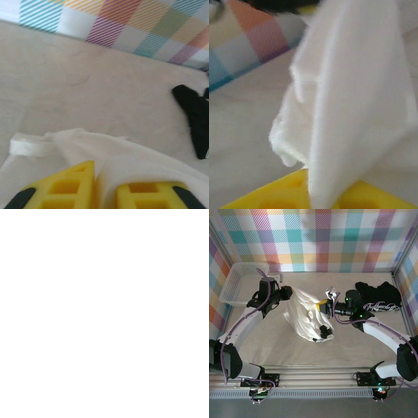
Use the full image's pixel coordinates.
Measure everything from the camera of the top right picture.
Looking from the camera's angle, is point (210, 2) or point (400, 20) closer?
point (210, 2)

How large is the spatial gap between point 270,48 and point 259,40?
36 millimetres

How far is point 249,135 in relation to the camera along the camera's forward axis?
50.9cm

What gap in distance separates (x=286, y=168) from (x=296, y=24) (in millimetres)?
418

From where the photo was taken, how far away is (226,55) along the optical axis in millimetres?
685

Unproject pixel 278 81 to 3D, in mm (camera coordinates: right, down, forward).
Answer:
(-77, -52, 601)

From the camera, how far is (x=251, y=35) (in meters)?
0.68

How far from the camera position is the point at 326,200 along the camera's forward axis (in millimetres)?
72

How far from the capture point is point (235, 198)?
1.380ft

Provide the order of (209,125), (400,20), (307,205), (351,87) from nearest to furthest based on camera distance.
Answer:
(307,205), (351,87), (400,20), (209,125)

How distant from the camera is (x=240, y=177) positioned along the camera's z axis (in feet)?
1.46

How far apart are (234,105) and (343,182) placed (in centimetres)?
54.1

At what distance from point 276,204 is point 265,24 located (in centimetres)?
65.7

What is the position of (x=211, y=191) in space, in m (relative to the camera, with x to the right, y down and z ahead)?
(-0.161, 0.137, 0.445)

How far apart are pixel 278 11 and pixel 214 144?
396 mm

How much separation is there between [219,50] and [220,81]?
3.33 inches

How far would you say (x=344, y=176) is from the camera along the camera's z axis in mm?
85

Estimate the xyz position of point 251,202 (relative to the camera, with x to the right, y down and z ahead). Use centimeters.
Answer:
(-1.6, 2.5, 7.2)

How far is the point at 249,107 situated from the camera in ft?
1.87

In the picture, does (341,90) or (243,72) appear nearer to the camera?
(341,90)

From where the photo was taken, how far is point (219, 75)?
70.6cm

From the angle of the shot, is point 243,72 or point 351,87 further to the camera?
point 243,72

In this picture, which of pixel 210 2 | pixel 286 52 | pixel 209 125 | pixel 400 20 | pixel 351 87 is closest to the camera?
pixel 351 87
